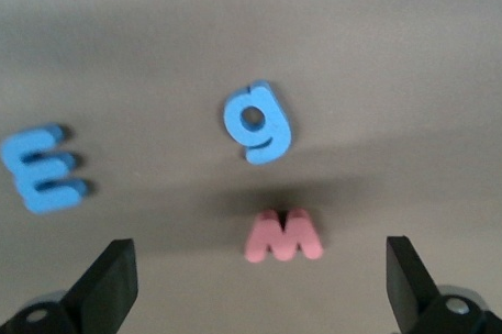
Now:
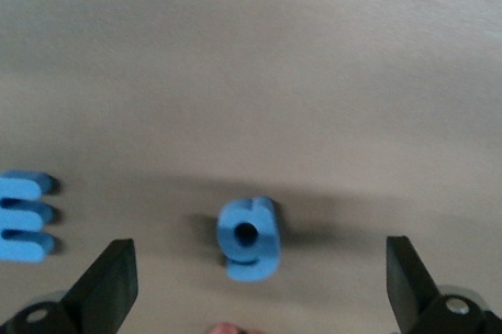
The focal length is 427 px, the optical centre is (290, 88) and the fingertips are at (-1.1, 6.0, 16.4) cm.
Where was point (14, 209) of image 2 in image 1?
[38, 163]
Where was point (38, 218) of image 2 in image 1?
[63, 165]
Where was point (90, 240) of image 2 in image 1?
[120, 173]
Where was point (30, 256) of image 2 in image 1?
[67, 201]
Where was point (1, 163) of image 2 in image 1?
[11, 126]
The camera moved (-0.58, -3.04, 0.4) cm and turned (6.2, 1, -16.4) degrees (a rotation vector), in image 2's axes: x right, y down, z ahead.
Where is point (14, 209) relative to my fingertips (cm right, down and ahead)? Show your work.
Match in image 1: (38, 163)
Lens distortion: small
Corrected for the turn = (38, 163) rotated by (-6.2, -1, 16.4) degrees = (6, 134)
Disparity in y = 134 - 209 = -75 px
Pixels from centre = 134 - 88 = 46 px
Depth = (focal length × move down - pixels from centre × move ahead) / disparity = (427 × (-3.04) - 46 × 0.4) / (-75) = (-1298.08 - 18.4) / (-75) = -1316.48 / (-75) = 17.6 cm
Right of the camera = (x - centre x) × depth / focal length = (14 - 290) × 17.6 / 427 = -11.4 cm
Down from the camera = (y - centre y) × depth / focal length = (209 - 88) × 17.6 / 427 = 5.0 cm
Offset = (right, down, depth) - fingertips = (-11.4, 5.0, 17.6) - (-1.1, 6.0, 16.4) = (-10.3, -1.0, 1.2) cm
Would closing now pinch that exact spot? no
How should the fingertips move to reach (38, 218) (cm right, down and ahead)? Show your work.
Match in image 1: (63, 165)
Lens distortion: small
Corrected for the turn = (63, 165) rotated by (-6.2, -1, 16.4) degrees = (30, 143)
Disparity in y = 143 - 218 = -75 px
Pixels from centre = 143 - 88 = 55 px
Depth = (focal length × move down - pixels from centre × move ahead) / disparity = (427 × (-3.04) - 55 × 0.4) / (-75) = (-1298.08 - 22) / (-75) = -1320.08 / (-75) = 17.6 cm
Right of the camera = (x - centre x) × depth / focal length = (38 - 290) × 17.6 / 427 = -10.4 cm
Down from the camera = (y - centre y) × depth / focal length = (218 - 88) × 17.6 / 427 = 5.4 cm
Offset = (right, down, depth) - fingertips = (-10.4, 5.4, 17.6) - (-1.1, 6.0, 16.4) = (-9.3, -0.6, 1.2) cm
Would closing now pinch that exact spot? no
